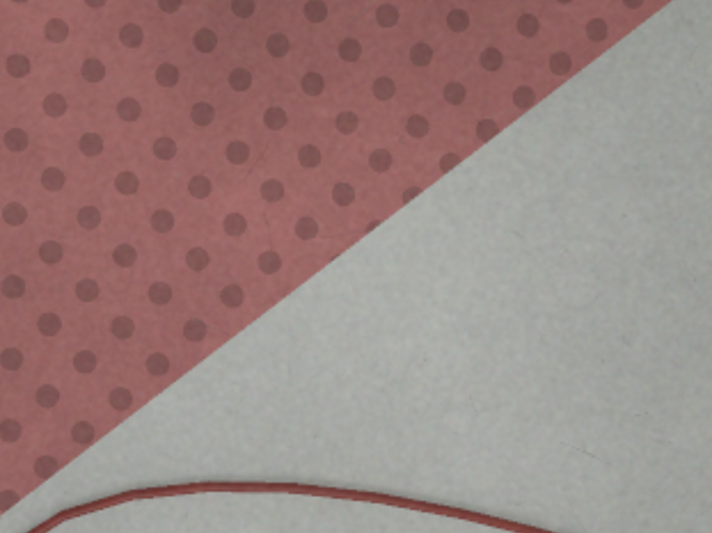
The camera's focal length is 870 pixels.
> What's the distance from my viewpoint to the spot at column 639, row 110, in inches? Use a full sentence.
In camera coordinates, the spot at column 639, row 110 has a depth of 13.2 inches.
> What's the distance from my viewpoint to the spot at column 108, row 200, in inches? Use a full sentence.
In camera coordinates, the spot at column 108, row 200 has a depth of 12.5 inches.
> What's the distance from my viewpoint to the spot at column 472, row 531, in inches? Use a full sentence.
In camera coordinates, the spot at column 472, row 531 has a depth of 12.9 inches.
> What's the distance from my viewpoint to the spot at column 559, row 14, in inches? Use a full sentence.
In camera coordinates, the spot at column 559, row 14 has a depth of 13.1 inches.
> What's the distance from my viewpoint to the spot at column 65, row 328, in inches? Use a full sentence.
In camera coordinates, the spot at column 65, row 328 has a depth of 12.4 inches.
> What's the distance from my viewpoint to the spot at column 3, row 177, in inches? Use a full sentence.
In camera coordinates, the spot at column 3, row 177 has a depth of 12.3 inches.
